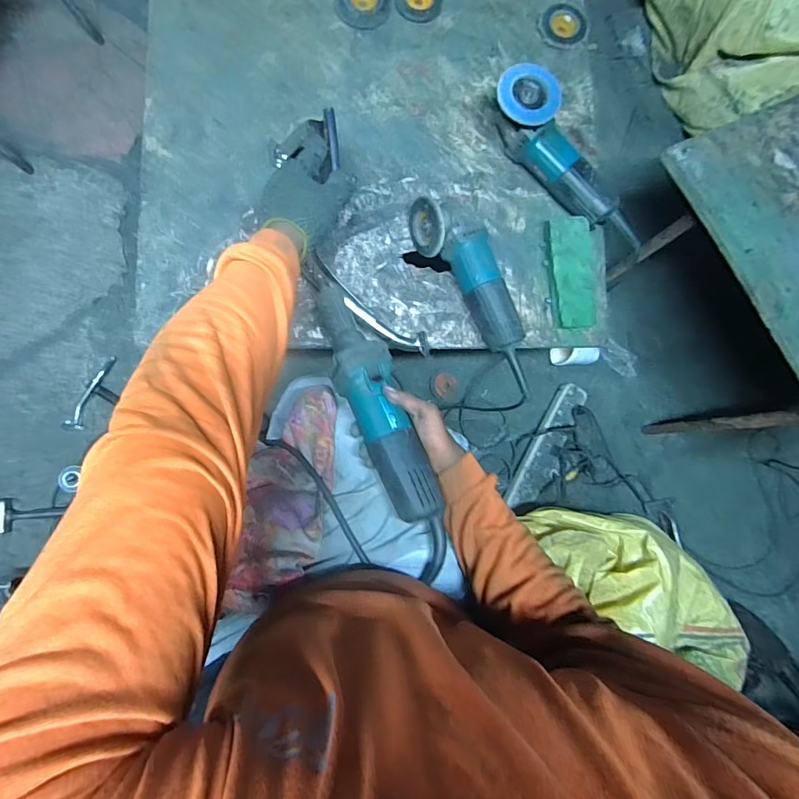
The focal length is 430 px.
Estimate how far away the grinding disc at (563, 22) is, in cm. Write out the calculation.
Endpoints: (539, 24), (587, 24)
Physical size ≈ 8.3 cm
Apparent size = 587 − 539 = 48 px
Depth = focal length × physical size ÷ apparent size = 430 × 8.3 ÷ 48 = 74.4 cm
